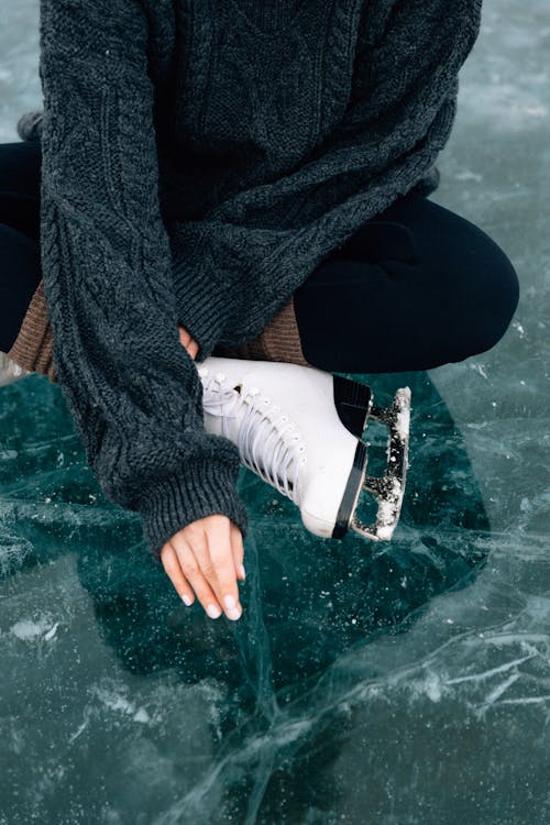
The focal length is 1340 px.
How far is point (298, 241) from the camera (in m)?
1.487
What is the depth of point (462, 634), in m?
1.455
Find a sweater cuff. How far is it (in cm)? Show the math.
Location: (190, 502)
Edge pixels: (143, 521), (234, 484)
Span in the image = sqrt((234 - 143)^2 + (521 - 484)^2) = 98 px
True span: about 9.6 cm
Depth = focal length * true span / span in the image = 1340 * 9.6 / 98 = 131.3 cm
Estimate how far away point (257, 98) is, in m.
1.461
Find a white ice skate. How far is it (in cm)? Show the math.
Location: (309, 439)
Edge pixels: (201, 362), (402, 503)
Span in the image = sqrt((402 - 201)^2 + (503 - 362)^2) = 246 px
True span: about 27.5 cm
Depth = focal length * true span / span in the image = 1340 * 27.5 / 246 = 149.8 cm
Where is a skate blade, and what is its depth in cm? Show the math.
Location: (393, 473)
Edge pixels: (376, 540), (403, 387)
Span in the image = sqrt((403 - 376)^2 + (540 - 387)^2) = 155 px
True span: about 17.6 cm
Depth = focal length * true span / span in the image = 1340 * 17.6 / 155 = 152.2 cm
